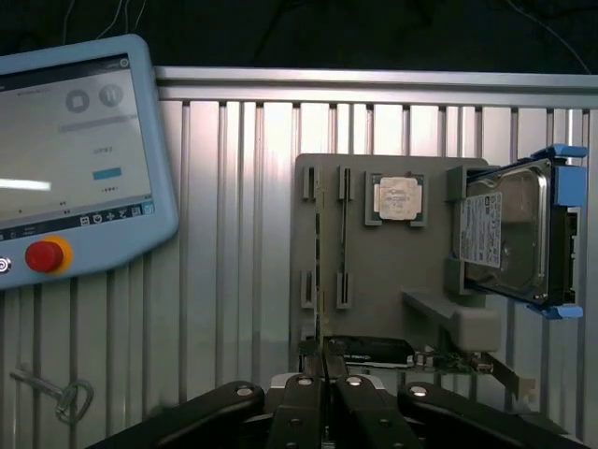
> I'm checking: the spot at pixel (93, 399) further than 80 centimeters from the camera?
Nope
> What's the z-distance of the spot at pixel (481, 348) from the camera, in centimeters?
From where the picture was taken, the spot at pixel (481, 348) is about 25.4 centimeters away.
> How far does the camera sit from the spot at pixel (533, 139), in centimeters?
Seen from the camera, the spot at pixel (533, 139) lies at a depth of 40.0 centimeters.
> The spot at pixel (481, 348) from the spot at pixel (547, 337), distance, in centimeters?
The vector from the spot at pixel (481, 348) to the spot at pixel (547, 337) has a length of 21.0 centimeters.
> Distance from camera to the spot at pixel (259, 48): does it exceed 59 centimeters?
Yep
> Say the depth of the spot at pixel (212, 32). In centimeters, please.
The spot at pixel (212, 32) appears at a camera distance of 119.5 centimeters.
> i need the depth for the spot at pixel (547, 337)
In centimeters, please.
The scene depth at the spot at pixel (547, 337) is 40.0 centimeters.
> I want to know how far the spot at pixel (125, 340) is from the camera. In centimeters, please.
The distance between the camera and the spot at pixel (125, 340) comes out to 39.6 centimeters.
